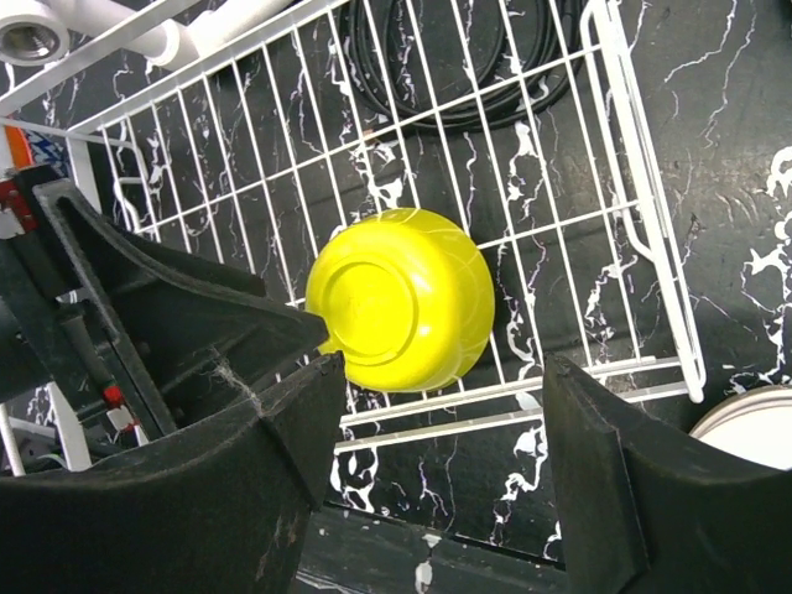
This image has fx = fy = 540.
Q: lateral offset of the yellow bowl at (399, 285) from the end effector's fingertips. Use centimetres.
Left by 2.6 cm

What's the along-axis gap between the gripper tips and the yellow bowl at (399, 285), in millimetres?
About 103 mm

